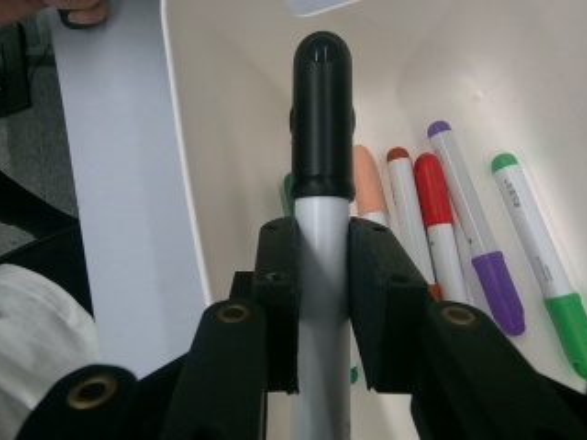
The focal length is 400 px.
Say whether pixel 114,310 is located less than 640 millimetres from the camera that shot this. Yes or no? yes
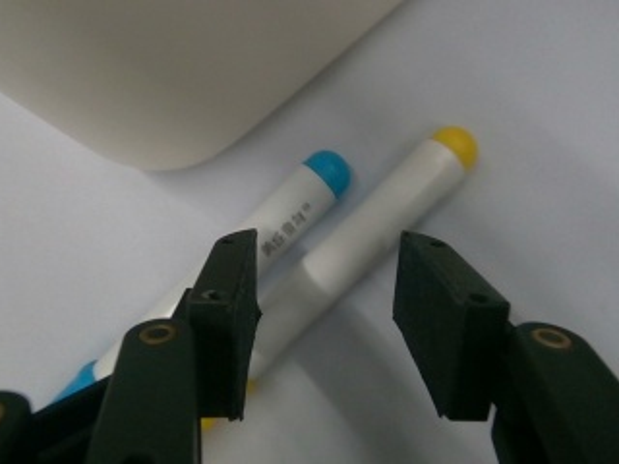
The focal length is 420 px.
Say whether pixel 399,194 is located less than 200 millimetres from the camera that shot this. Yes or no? yes
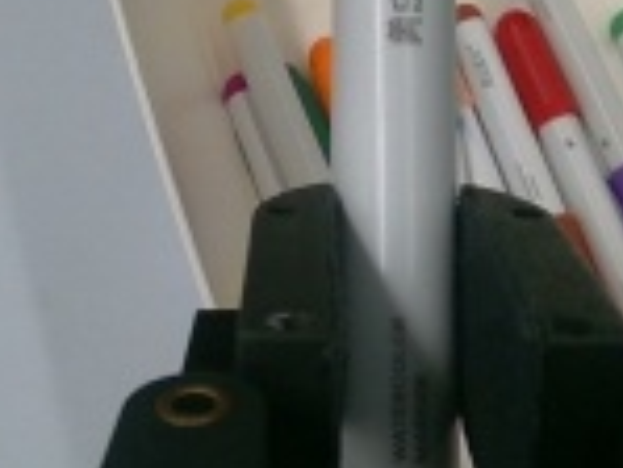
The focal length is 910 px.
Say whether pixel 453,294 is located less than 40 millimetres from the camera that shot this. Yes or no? no
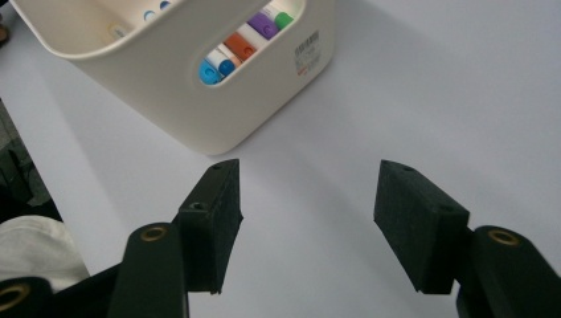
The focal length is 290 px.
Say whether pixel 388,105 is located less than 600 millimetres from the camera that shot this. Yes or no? yes
